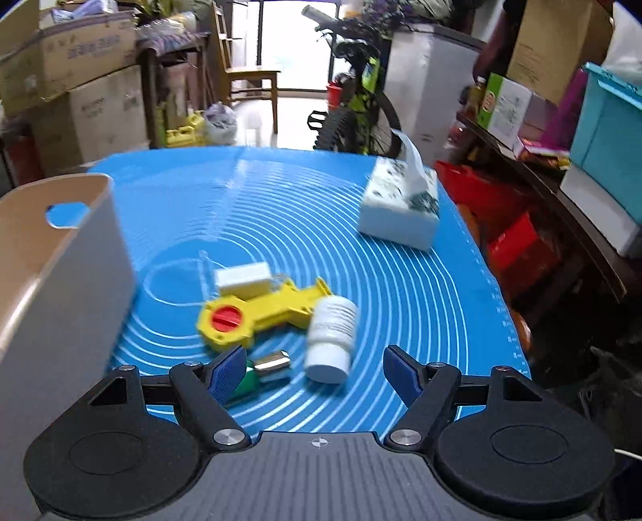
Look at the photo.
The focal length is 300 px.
When grasped by the same hand, would the tissue box @ (401,208) stick out less far from the fingers than the small white block @ (242,278)?
Answer: No.
Suppose you skip the bicycle @ (361,104) except when it is farther from the camera than the white pill bottle @ (331,338). Do you skip the bicycle @ (361,104)?
Answer: No.
Would the bicycle @ (361,104) have a smaller row number than the white pill bottle @ (331,338) in an image array where row 0 is the top?
Answer: Yes.
Filling the blank in 'the bicycle @ (361,104) is to the ___ of the red dial @ (226,318)', which word makes it true, left or right?
Answer: Right.
